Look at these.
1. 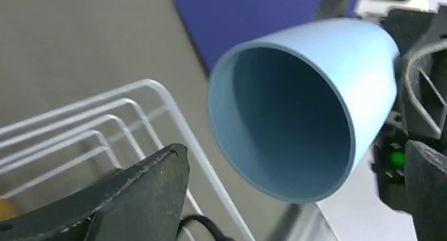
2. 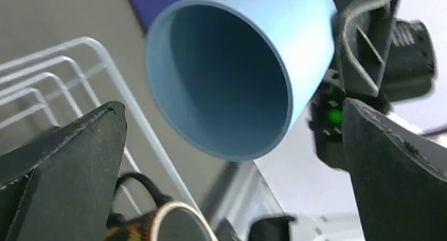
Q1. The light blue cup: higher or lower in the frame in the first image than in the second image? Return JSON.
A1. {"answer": "lower"}

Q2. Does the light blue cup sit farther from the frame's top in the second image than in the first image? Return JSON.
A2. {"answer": "no"}

